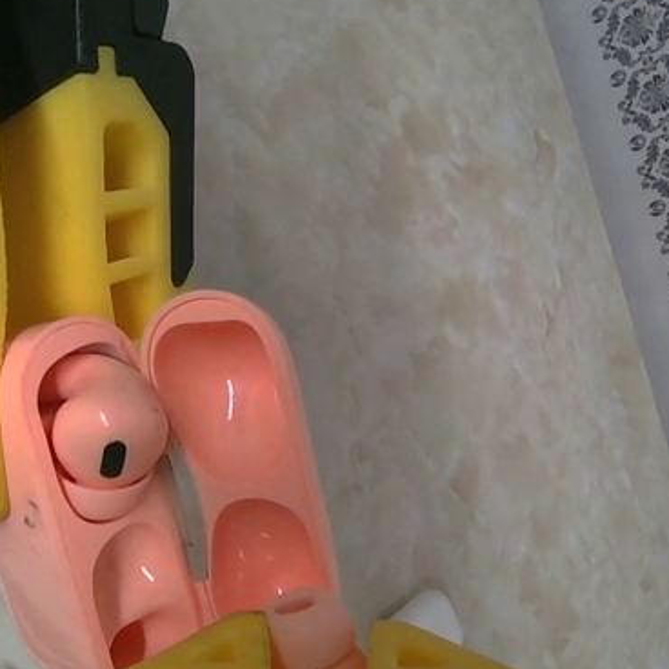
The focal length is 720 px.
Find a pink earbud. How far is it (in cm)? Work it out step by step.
Location: (109, 426)
Endpoints: (107, 357), (107, 488)
Apparent size = 488 - 357 = 131 px
Real size ≈ 1.8 cm
Depth = focal length × real size / apparent size = 720 × 1.8 / 131 = 9.9 cm
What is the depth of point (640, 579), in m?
0.572
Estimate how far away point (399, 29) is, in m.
0.540
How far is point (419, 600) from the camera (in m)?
0.434
